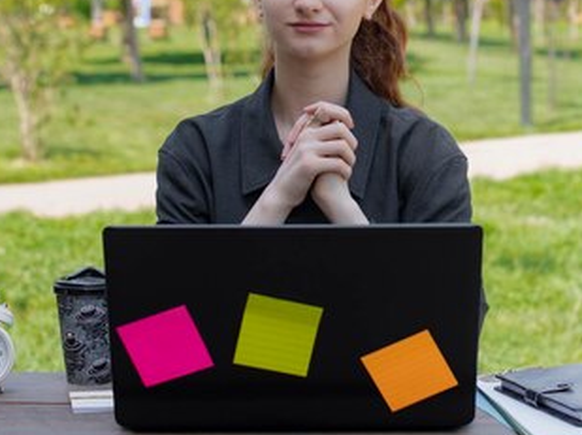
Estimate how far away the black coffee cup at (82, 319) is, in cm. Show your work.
Opposite edges: (79, 269), (86, 387)
Actual span ~ 18.5 cm
Span in pixels = sqrt((86 - 79)**2 + (387 - 269)**2) = 118 px
Focal length ~ 1420 px
Distance = focal length * actual span / span in pixels = 1420 * 18.5 / 118 = 222.6 cm
